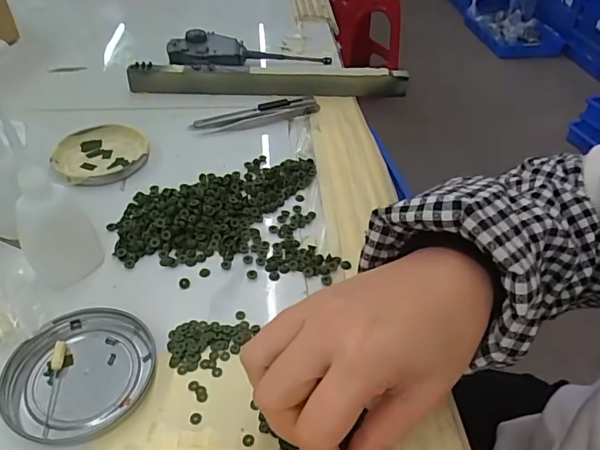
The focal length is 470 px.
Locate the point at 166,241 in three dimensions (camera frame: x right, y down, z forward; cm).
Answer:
(-9.6, 1.2, 33.8)

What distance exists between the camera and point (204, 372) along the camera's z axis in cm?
26.9

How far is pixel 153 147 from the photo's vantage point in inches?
16.75

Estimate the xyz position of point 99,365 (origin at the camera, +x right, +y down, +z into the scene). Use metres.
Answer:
(-0.116, 0.081, 0.271)

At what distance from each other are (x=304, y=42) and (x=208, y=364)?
1.582 feet

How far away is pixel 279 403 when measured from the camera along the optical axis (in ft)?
0.689

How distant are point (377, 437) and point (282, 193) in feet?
0.699

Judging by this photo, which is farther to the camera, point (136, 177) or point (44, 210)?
point (136, 177)

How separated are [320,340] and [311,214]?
0.550 feet

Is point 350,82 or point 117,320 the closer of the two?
point 117,320

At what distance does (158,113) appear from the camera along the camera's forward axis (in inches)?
18.64

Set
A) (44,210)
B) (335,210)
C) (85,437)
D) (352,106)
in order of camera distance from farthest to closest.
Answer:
(352,106) > (335,210) > (44,210) > (85,437)

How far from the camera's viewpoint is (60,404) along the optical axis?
25.3 centimetres

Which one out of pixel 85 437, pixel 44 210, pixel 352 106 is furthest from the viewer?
pixel 352 106

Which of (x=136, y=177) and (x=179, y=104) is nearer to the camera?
(x=136, y=177)

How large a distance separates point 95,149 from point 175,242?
0.155 meters

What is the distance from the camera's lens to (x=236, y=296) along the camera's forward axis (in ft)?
1.018

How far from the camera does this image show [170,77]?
19.43 inches

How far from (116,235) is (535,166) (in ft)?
1.023

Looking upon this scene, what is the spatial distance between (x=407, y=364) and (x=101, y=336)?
184 millimetres

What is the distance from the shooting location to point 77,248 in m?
0.303

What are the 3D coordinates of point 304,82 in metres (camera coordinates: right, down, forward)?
(0.004, -0.151, 0.499)

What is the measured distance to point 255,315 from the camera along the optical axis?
0.980 feet
